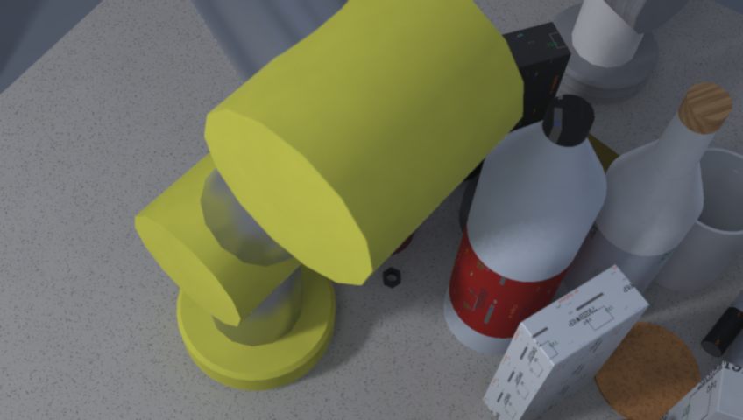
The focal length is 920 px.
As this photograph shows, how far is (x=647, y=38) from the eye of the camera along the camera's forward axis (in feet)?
3.187

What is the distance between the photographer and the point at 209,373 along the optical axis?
78.6 centimetres

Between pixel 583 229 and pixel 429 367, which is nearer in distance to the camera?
pixel 583 229

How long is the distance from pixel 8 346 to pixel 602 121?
0.619 metres

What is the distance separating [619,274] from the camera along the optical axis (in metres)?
0.672

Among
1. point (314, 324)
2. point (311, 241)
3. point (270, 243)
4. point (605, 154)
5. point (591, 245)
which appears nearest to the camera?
point (311, 241)

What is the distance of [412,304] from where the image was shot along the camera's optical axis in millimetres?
845

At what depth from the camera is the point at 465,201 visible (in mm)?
874

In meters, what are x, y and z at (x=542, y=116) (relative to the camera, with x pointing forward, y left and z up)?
(0.857, -0.160, 0.087)

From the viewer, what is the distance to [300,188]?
400 mm

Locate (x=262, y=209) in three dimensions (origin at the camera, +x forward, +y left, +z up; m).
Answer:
(0.452, 0.054, 0.000)

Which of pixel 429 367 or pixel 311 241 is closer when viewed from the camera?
pixel 311 241

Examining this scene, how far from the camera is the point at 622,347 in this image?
0.829m

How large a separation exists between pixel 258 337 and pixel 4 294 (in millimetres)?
248

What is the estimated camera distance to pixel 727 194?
0.846m

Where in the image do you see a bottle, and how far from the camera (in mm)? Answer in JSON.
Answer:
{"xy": [525, 225], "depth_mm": 622}

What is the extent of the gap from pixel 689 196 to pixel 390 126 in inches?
13.87

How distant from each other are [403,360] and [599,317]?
0.219 meters
